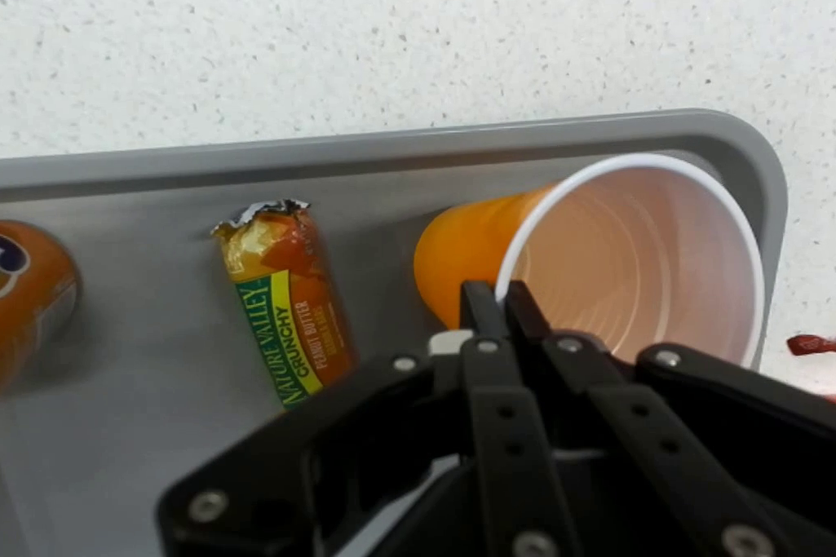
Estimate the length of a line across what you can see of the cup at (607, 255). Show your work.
Physical size ~ 13.2 cm
Edges: (416, 248), (760, 262)
Apparent size = sqrt((760 - 416)**2 + (262 - 248)**2) = 344 px
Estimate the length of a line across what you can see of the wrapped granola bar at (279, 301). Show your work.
Physical size ~ 3.9 cm
Edges: (246, 315), (329, 282)
Apparent size = sqrt((329 - 246)**2 + (315 - 282)**2) = 89 px
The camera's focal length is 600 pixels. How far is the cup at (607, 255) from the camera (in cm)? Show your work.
Depth = focal length * physical size / apparent size = 600 * 13.2 / 344 = 23.0 cm
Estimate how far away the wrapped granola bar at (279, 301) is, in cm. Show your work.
Depth = focal length * physical size / apparent size = 600 * 3.9 / 89 = 26.3 cm
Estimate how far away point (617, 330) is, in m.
0.224
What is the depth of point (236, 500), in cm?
8.7
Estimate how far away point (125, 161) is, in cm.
25.5
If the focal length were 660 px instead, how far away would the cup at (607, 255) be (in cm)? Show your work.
Depth = focal length * physical size / apparent size = 660 * 13.2 / 344 = 25.3 cm
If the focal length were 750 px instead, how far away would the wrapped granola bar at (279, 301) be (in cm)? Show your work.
Depth = focal length * physical size / apparent size = 750 * 3.9 / 89 = 32.9 cm
